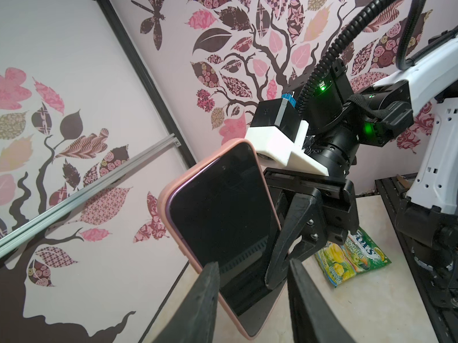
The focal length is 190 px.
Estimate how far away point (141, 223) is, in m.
0.693
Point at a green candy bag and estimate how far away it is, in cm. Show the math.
Location: (348, 260)
Endpoints: (322, 269), (376, 245)
Span in the image = √((376 − 322)² + (269 − 245)²) = 59 px
Physical span ≈ 14.7 cm
Depth = focal length × physical span / span in the image = 190 × 14.7 / 59 = 47.3 cm
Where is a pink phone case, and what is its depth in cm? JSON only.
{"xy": [174, 185], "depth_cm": 10.5}
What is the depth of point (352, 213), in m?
0.180
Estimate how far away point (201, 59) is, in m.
0.707
